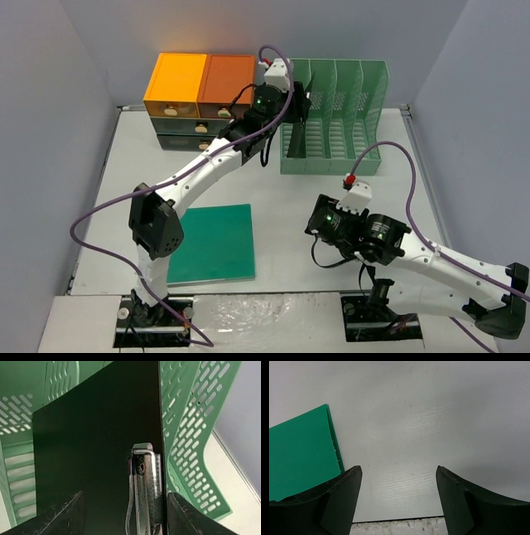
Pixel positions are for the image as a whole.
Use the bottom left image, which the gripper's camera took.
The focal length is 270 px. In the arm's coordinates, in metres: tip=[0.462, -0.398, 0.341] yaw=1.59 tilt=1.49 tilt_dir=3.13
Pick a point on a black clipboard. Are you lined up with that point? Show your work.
Black clipboard: pixel (91, 462)
Where the gripper would land if lowered straight down: (126, 497)
Gap right in the picture ≈ -0.013 m
Gap up in the picture ≈ 0.052 m
Picture right, in the arm's axes = (cos(yaw), sin(yaw)) = (cos(1.59), sin(1.59)) = (-0.019, 1.000)
Picture up, in the arm's axes = (-sin(yaw), cos(yaw)) = (-1.000, -0.019)
Move = gap right × picture right + gap up × picture up = -0.013 × (-0.019, 1.000) + 0.052 × (-1.000, -0.019) = (-0.052, -0.014) m
Target = tip + move = (0.462, -0.398) + (-0.052, -0.014) = (0.410, -0.412) m
Distance to move = √((-0.052)² + (-0.014)²) = 0.054 m
Lined up (within 0.02 m)? 0.054 ≥ 0.02, so no
